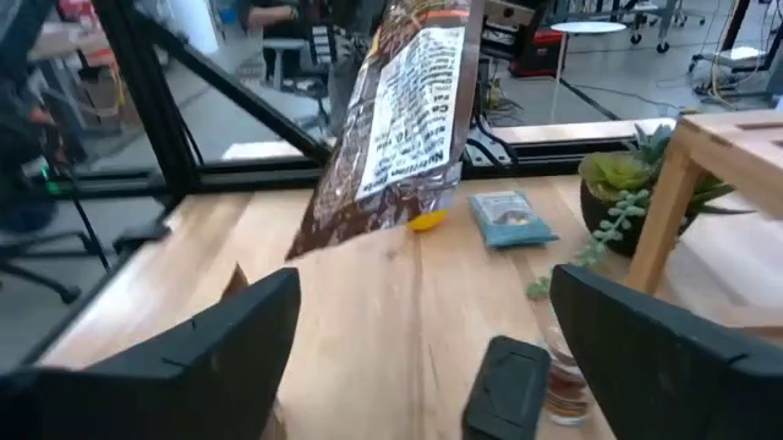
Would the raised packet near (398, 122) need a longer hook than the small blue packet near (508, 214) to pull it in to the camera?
no

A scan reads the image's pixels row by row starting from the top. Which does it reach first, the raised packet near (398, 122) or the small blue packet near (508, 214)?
the raised packet

